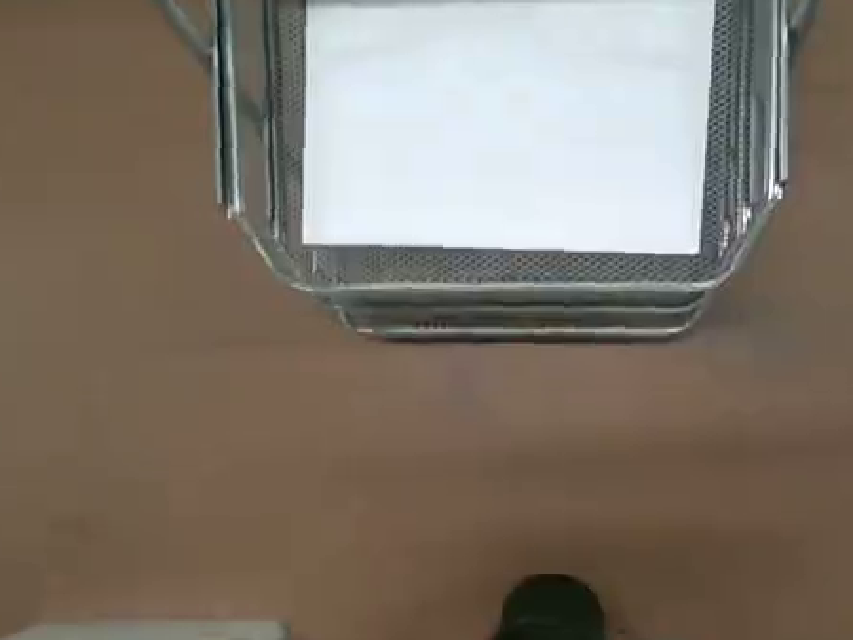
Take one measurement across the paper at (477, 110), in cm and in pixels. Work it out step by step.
True span ≈ 20.9 cm
Endpoints: (306, 110), (707, 110)
Span in pixels = 707 − 306 = 401 px
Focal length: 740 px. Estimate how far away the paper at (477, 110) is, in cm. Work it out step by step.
Distance from the camera = focal length × true span / span in pixels = 740 × 20.9 / 401 = 38.6 cm
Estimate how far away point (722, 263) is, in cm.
37.8
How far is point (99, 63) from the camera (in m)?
0.558
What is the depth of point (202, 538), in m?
0.598
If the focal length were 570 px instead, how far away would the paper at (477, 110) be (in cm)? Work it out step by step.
Distance from the camera = focal length × true span / span in pixels = 570 × 20.9 / 401 = 29.7 cm
